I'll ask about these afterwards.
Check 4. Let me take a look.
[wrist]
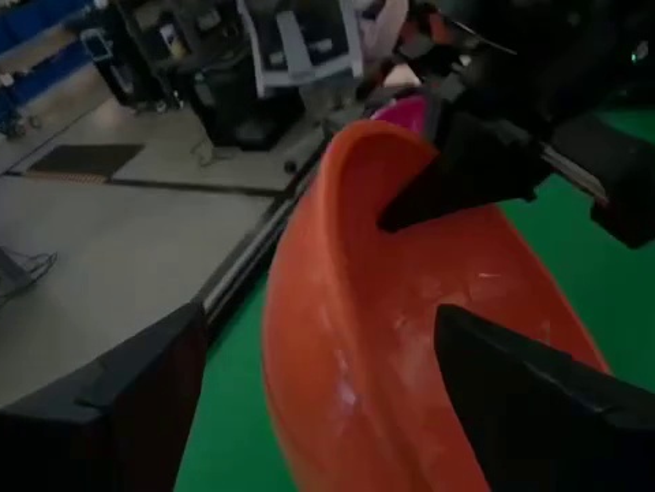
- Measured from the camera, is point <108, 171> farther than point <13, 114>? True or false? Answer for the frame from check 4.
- false
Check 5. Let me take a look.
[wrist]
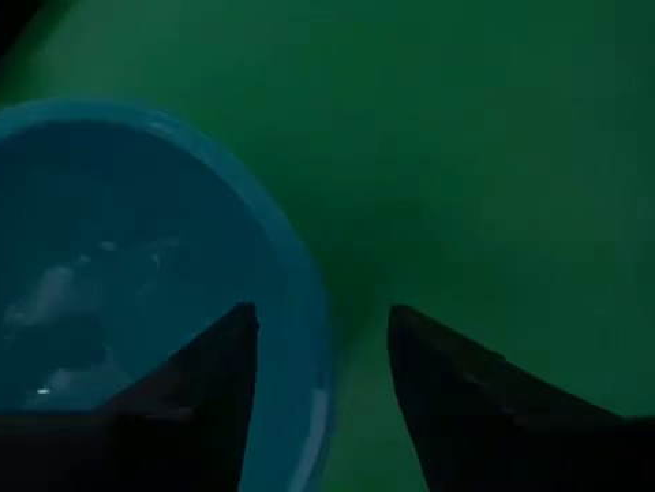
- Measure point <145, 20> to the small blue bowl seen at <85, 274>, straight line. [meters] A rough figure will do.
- 0.1 m
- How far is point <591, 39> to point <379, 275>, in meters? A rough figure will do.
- 0.1 m
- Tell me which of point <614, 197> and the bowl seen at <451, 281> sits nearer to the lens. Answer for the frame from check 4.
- point <614, 197>
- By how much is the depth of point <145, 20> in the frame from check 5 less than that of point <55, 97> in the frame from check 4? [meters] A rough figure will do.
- 4.3 m
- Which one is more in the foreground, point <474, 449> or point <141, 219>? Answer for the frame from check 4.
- point <474, 449>
